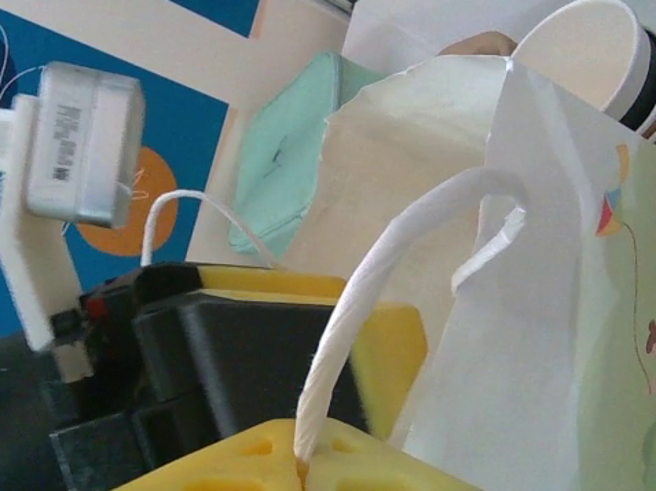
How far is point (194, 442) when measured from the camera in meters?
0.12

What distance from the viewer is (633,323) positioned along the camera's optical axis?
0.18 m

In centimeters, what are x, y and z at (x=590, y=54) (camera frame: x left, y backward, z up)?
(-14.4, -30.6, 10.5)

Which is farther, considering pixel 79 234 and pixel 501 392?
pixel 79 234

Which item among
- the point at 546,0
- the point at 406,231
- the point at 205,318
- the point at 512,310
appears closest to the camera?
the point at 406,231

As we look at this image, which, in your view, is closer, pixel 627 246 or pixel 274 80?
pixel 627 246

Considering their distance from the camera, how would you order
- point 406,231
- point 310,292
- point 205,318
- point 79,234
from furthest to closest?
point 79,234
point 310,292
point 205,318
point 406,231

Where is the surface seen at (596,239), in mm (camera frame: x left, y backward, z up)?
(-82, -170, 2)

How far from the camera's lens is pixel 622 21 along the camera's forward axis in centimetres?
28.9

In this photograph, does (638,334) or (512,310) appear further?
(638,334)

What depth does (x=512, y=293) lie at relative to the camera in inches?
6.07

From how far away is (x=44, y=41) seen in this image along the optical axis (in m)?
0.69

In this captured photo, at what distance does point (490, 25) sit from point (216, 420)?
0.56 m

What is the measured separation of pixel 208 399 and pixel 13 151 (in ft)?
0.28

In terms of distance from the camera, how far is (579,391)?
17.1 cm

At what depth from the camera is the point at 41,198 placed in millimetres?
140

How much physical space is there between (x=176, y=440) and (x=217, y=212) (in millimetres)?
726

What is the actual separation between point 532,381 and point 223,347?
0.10 meters

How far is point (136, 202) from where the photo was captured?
2.513 feet

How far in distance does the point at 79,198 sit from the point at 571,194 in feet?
0.46

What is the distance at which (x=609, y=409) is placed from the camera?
0.588ft

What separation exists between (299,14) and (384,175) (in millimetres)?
716

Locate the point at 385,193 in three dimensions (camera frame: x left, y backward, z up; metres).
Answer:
(-0.027, -0.259, 0.025)
